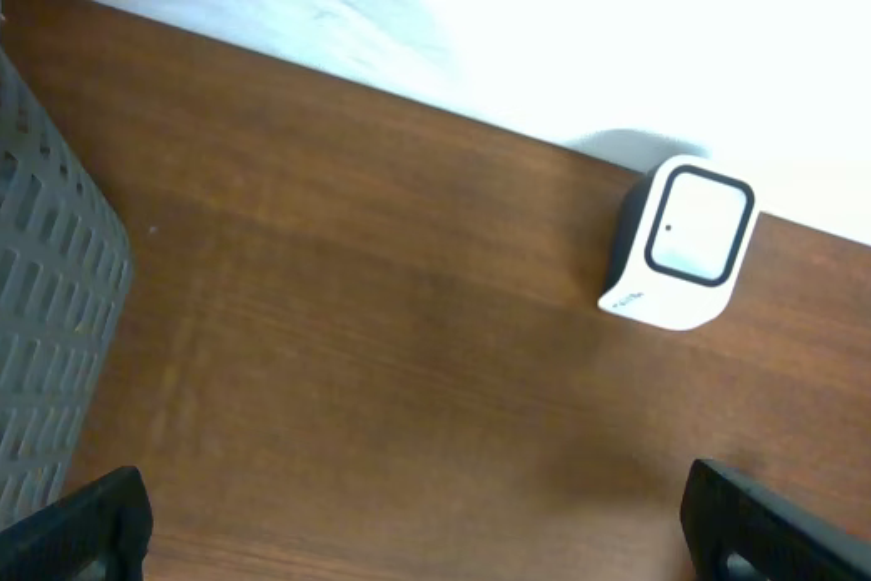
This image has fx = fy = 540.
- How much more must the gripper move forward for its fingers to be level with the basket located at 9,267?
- 16.2 cm
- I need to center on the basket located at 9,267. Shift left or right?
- Left
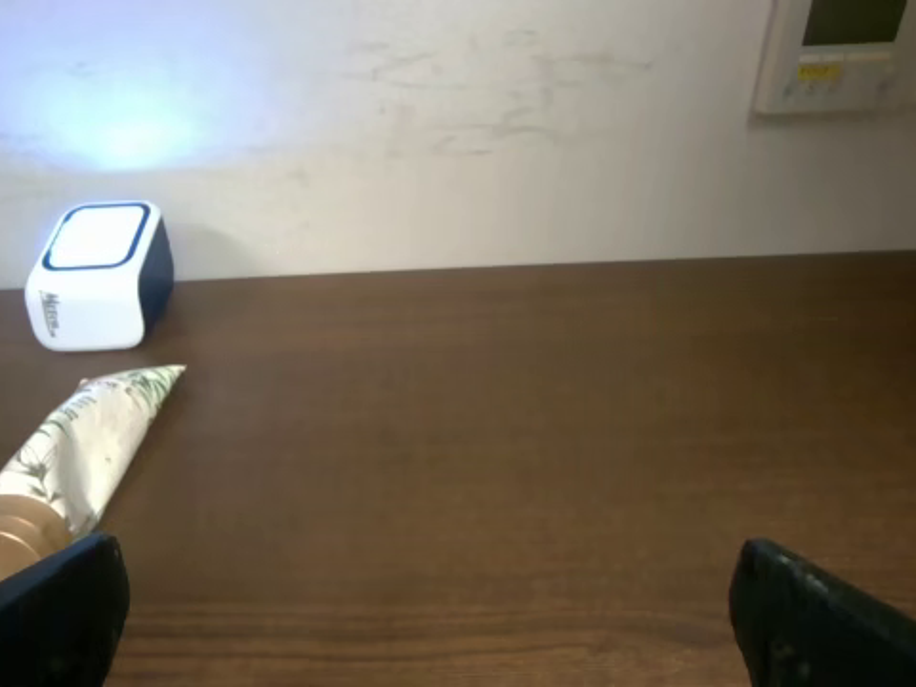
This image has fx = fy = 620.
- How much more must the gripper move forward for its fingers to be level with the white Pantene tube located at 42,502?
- 16.5 cm
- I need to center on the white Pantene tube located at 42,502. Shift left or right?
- Left
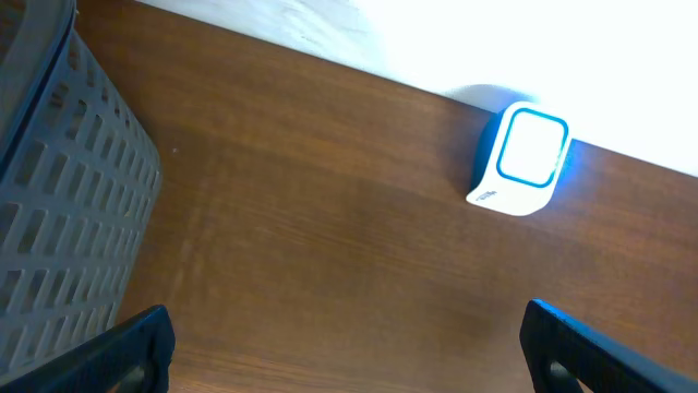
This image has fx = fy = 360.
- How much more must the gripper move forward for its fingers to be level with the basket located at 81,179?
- 16.2 cm
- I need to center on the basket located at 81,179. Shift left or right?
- Left
